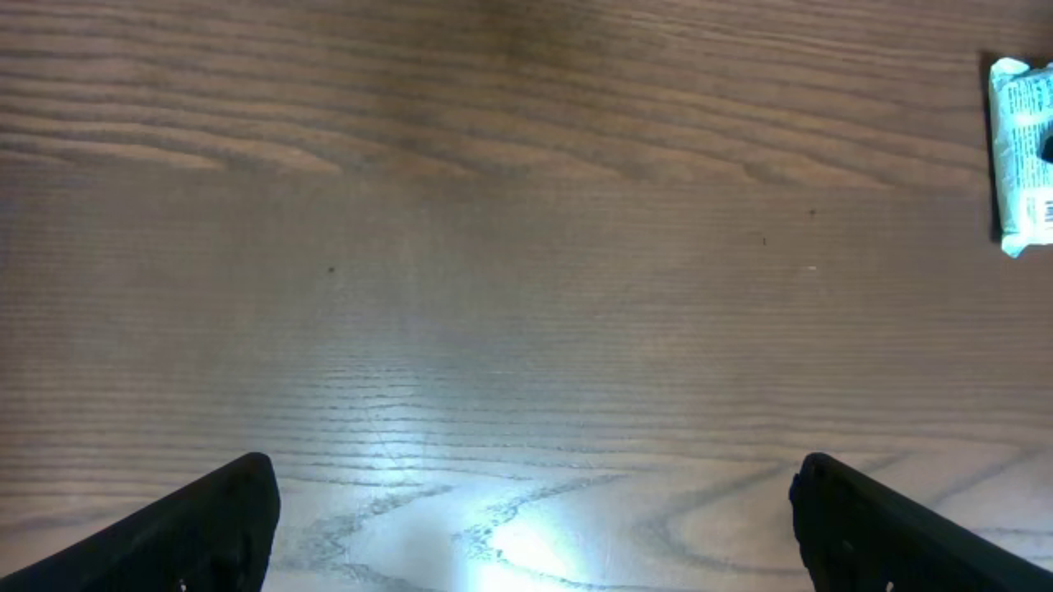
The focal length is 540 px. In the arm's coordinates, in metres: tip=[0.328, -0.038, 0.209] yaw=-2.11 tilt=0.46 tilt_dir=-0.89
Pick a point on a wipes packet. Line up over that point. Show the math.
Wipes packet: pixel (1022, 84)
Where the gripper would land: (464, 344)
Error right in the picture ≈ 0.361 m
Error up in the picture ≈ 0.170 m
Picture right, in the arm's axes = (cos(yaw), sin(yaw)) = (cos(-2.11), sin(-2.11)) = (-0.513, -0.858)
Picture up, in the arm's axes = (-sin(yaw), cos(yaw)) = (0.858, -0.513)
Move = error right × picture right + error up × picture up = 0.361 × (-0.513, -0.858) + 0.170 × (0.858, -0.513) = (-0.039, -0.397) m
Goal = tip + move = (0.328, -0.038) + (-0.039, -0.397) = (0.289, -0.435) m
Length of the move = √((-0.039)² + (-0.397)²) = 0.399 m
Lined up before the move (within 0.02 m)? 0.399 ≥ 0.02, so no
